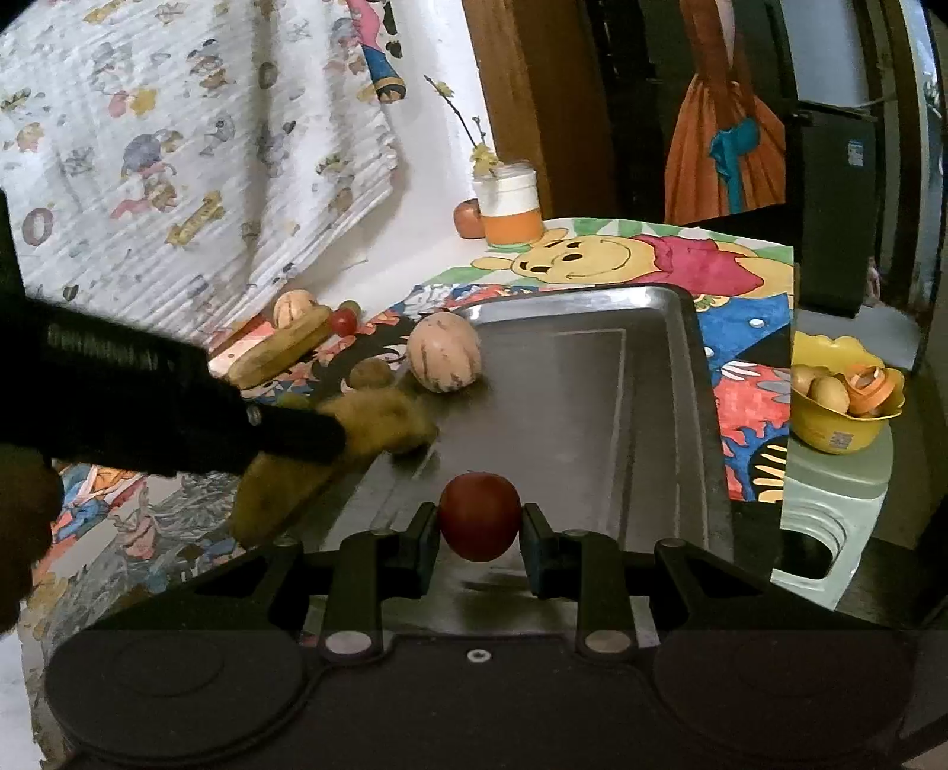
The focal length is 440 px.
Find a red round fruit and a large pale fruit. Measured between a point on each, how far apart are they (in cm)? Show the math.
Red round fruit: pixel (479, 506), depth: about 13.0 cm
Large pale fruit: pixel (442, 343), depth: about 27.5 cm
Offset across the image: about 7.3 cm
Depth offset = 27.5 - 13.0 = 14.5 cm
Straight-line distance = sqrt(offset across the image^2 + depth offset^2) = sqrt(7.3^2 + 14.5^2) = 16.2 cm
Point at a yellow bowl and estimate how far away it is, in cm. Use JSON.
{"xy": [830, 431], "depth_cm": 43.4}
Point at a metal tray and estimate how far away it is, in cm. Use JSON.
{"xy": [591, 404], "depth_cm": 24.8}
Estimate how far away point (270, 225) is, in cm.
42.1
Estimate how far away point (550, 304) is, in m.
0.35
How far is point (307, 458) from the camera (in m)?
0.16
